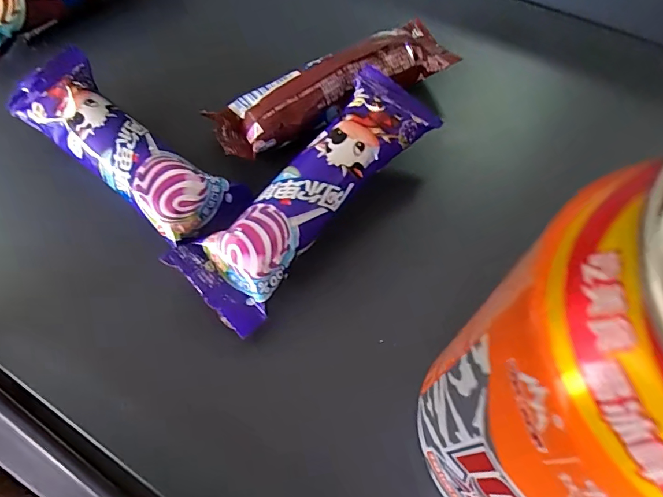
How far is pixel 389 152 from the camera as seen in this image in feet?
0.570

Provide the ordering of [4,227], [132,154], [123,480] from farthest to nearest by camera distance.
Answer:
[4,227] > [132,154] > [123,480]

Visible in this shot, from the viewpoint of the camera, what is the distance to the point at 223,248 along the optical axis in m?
0.159

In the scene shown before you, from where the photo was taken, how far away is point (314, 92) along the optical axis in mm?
189

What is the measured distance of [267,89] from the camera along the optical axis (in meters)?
0.190

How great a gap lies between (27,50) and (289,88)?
15.5 cm

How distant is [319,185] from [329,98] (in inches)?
2.13

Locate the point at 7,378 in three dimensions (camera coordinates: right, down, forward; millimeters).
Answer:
(-113, 45, 155)

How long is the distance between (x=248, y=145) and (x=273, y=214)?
0.043 metres

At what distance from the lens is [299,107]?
0.189 m

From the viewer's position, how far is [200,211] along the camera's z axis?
0.169m

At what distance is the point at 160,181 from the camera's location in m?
0.167

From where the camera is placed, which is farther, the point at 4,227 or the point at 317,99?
the point at 4,227

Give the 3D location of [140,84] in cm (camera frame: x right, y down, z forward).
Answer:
(-10.0, -8.6, 23.2)

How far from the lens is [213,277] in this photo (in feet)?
0.528

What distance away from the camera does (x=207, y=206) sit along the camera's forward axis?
171mm

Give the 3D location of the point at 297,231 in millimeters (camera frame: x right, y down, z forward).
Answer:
(-12, -6, 156)

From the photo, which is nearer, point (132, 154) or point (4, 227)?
point (132, 154)

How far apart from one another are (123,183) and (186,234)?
0.105 ft

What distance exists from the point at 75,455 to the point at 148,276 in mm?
78

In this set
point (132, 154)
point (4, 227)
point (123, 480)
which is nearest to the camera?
point (123, 480)

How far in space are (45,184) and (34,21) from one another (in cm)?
8.3

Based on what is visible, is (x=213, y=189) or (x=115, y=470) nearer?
(x=115, y=470)
